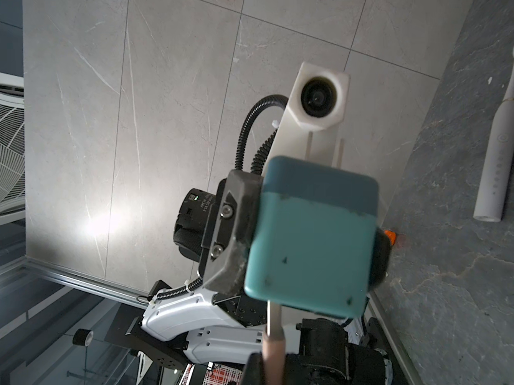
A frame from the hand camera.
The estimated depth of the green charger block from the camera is eighty millimetres.
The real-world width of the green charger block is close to thirty-seven millimetres.
